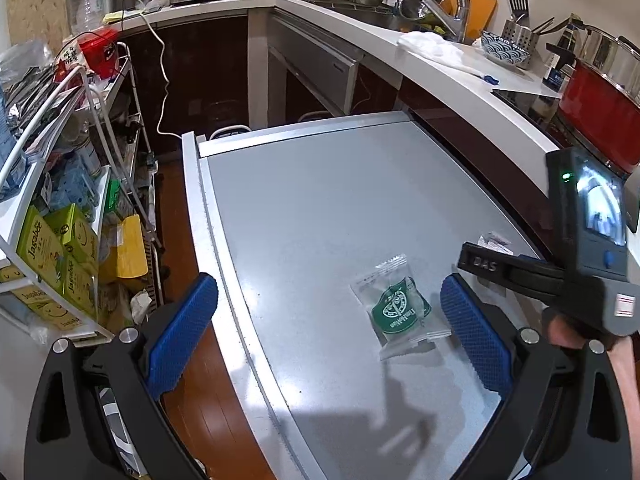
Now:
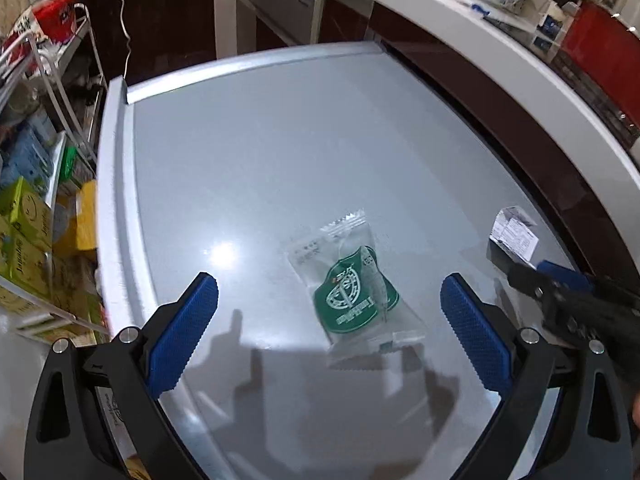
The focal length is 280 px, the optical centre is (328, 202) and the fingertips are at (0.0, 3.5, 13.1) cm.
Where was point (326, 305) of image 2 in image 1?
[382, 315]
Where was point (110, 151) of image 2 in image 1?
[199, 198]
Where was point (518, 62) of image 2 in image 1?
[517, 133]
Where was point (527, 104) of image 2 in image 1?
[524, 166]
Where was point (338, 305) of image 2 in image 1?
[391, 315]
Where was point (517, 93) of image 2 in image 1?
[516, 158]
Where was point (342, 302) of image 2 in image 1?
[394, 312]
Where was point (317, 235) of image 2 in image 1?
[373, 271]
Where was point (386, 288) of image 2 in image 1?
[423, 303]
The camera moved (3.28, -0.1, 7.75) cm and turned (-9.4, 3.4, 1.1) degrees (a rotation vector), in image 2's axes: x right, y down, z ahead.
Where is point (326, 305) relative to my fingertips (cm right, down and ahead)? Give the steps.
Same point in image 1: (382, 315)
Lens distortion: too large to triangulate
Depth by eye ≈ 14.4 cm
Right of the camera ≈ -0.1 cm
Down from the camera ≈ 5.5 cm
Offset = (right, down, depth) - fingertips = (-0.1, 5.5, 14.4) - (0.0, 3.5, 13.1) = (-0.1, 2.0, 1.3) cm
Would the fingertips close on that exact spot? no
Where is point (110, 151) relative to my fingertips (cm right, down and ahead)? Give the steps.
Same point in image 1: (199, 198)
Lens distortion: too large to triangulate
Depth by eye ≈ 18.1 cm
Right of the camera ≈ -18.4 cm
Down from the camera ≈ -4.3 cm
Offset = (right, down, depth) - fingertips = (-18.4, -4.3, 18.1) - (0.0, 3.5, 13.1) = (-18.4, -7.8, 5.0) cm
Would the fingertips close on that exact spot? no
